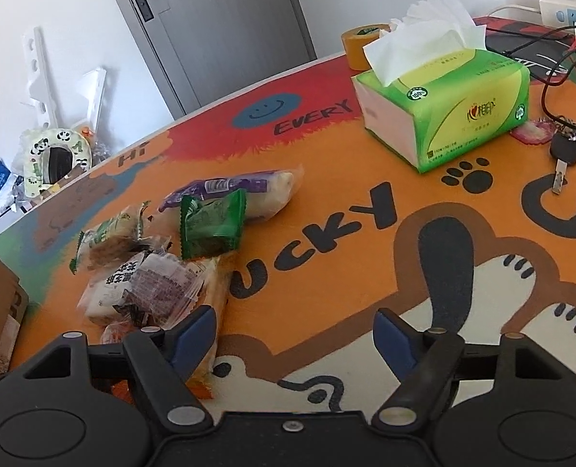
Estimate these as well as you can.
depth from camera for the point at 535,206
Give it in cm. approximately 20.6 centimeters
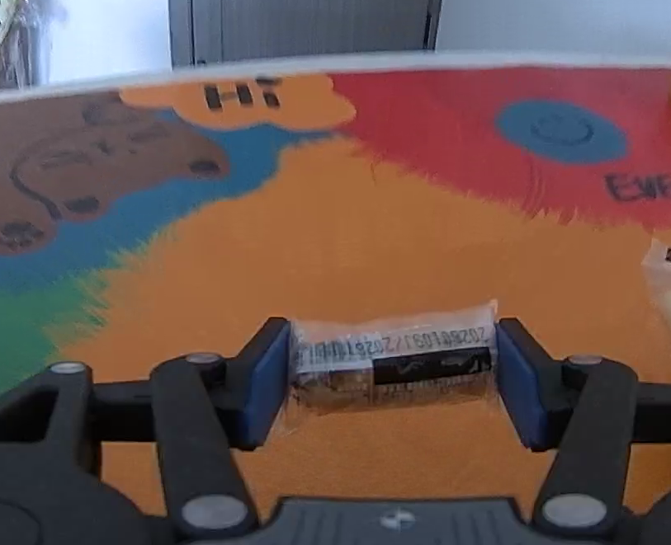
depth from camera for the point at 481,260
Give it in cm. approximately 28.8 centimeters
